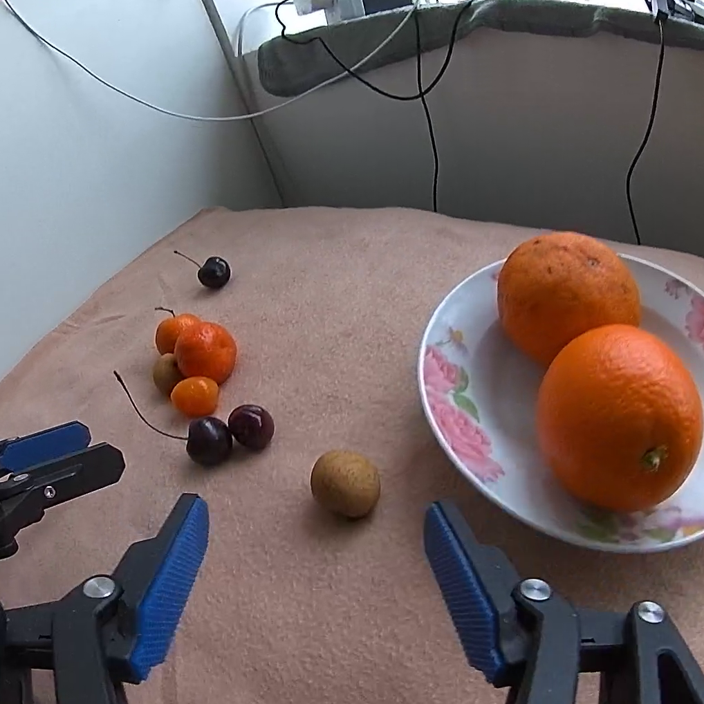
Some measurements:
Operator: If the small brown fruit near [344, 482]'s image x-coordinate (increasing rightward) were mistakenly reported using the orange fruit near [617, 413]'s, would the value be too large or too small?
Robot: too large
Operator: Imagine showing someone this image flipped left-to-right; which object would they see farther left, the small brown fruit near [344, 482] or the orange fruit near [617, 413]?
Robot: the orange fruit
